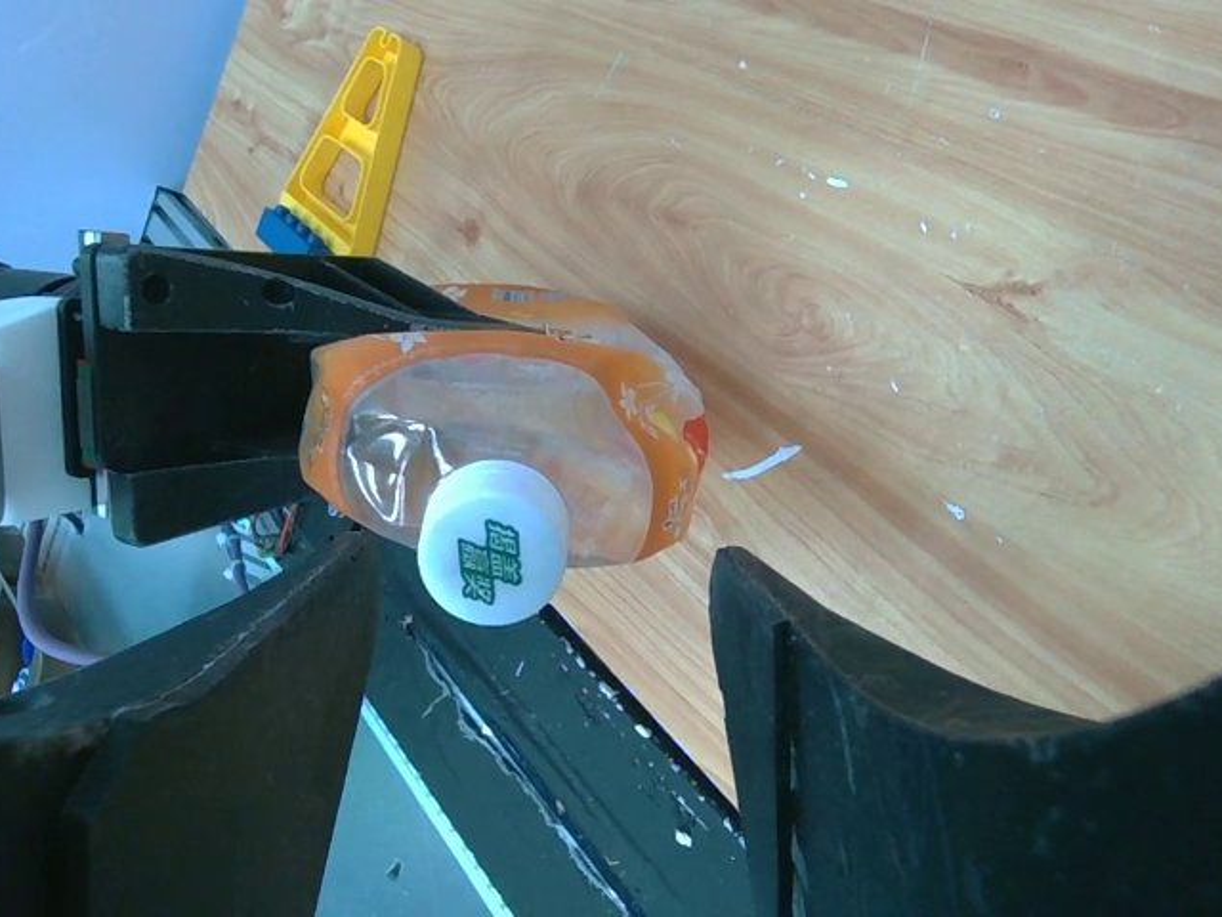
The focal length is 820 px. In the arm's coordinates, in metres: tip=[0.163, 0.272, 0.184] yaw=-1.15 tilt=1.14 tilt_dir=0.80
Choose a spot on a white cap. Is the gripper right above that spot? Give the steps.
White cap: at (495, 530)
Where the gripper would land: (574, 553)
Gap right in the picture ≈ -0.011 m
Gap up in the picture ≈ 0.005 m
Picture right, in the arm's axes = (cos(yaw), sin(yaw)) = (cos(-1.15), sin(-1.15)) = (0.408, -0.913)
Picture up, in the arm's axes = (-sin(yaw), cos(yaw)) = (0.913, 0.408)
Move = gap right × picture right + gap up × picture up = -0.011 × (0.408, -0.913) + 0.005 × (0.913, 0.408) = (0.000, 0.012) m
Target = tip + move = (0.163, 0.272) + (0.000, 0.012) = (0.163, 0.284) m
Length of the move = √(0.000² + 0.012²) = 0.012 m
Lined up (within 0.02 m)? 0.012 < 0.02, so yes
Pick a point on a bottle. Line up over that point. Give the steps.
Bottle: at (562, 453)
Where the gripper would land: (574, 553)
Gap right in the picture ≈ -0.022 m
Gap up in the picture ≈ 0.023 m
Picture right, in the arm's axes = (cos(yaw), sin(yaw)) = (cos(-1.15), sin(-1.15)) = (0.408, -0.913)
Picture up, in the arm's axes = (-sin(yaw), cos(yaw)) = (0.913, 0.408)
Move = gap right × picture right + gap up × picture up = -0.022 × (0.408, -0.913) + 0.023 × (0.913, 0.408) = (0.012, 0.029) m
Target = tip + move = (0.163, 0.272) + (0.012, 0.029) = (0.175, 0.301) m
Length of the move = √(0.012² + 0.029²) = 0.031 m
Lined up before moving (within 0.02 m)? 0.031 ≥ 0.02, so no
